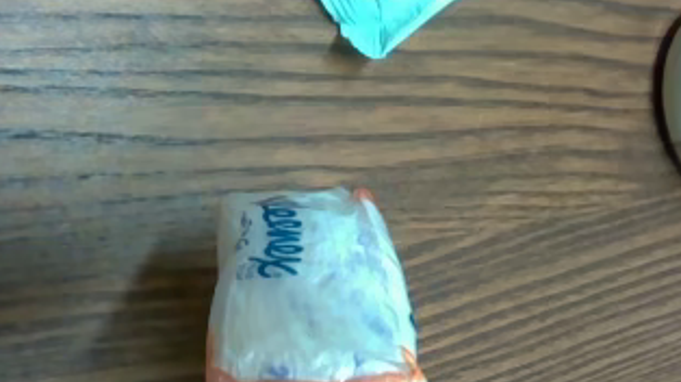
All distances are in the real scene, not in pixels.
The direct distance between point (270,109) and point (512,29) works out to 77 mm.
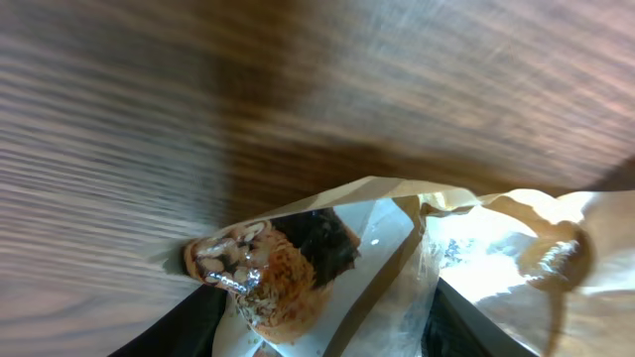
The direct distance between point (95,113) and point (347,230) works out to 67 mm.
